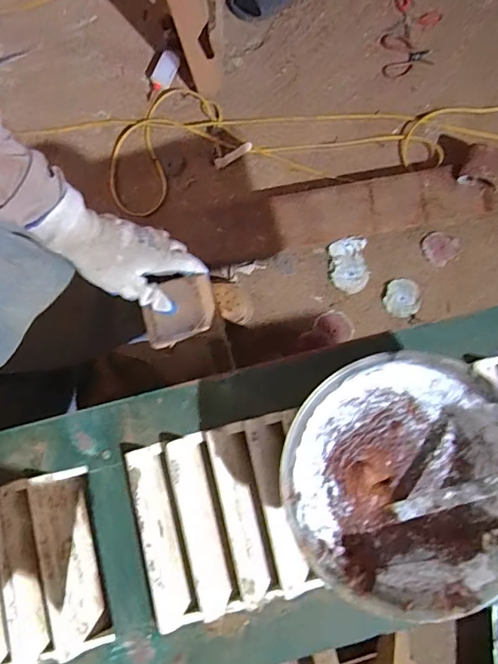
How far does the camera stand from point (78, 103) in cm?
126.5

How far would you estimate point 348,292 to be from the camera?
1197mm

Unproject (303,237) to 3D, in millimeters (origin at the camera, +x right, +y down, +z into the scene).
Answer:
(144, -249, 1194)

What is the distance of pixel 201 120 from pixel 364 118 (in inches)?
17.82

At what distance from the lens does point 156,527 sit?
0.449 metres

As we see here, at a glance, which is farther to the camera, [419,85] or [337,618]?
[419,85]

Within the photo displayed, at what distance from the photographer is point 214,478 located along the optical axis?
454 millimetres

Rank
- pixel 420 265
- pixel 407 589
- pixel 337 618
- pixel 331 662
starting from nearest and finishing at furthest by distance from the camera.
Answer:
pixel 407 589 < pixel 337 618 < pixel 331 662 < pixel 420 265

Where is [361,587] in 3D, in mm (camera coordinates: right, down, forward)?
(92, 210, 374)

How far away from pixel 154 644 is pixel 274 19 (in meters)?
1.460

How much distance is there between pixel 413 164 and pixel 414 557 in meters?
1.080

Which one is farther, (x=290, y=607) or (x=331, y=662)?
(x=331, y=662)

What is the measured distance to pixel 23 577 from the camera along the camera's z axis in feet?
1.466

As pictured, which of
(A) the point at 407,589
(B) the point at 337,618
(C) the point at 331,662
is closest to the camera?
(A) the point at 407,589

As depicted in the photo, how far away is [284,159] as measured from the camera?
1.230 metres

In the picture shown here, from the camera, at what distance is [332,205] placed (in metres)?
1.178

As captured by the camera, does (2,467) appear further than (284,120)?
No

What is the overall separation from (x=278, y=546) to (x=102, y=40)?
1.391m

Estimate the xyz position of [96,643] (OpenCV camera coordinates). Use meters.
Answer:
(-0.147, 0.301, 0.440)

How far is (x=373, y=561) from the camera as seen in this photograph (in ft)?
1.350

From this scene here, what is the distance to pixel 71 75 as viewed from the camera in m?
1.266

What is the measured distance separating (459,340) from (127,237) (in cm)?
35.4

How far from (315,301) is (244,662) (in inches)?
34.55
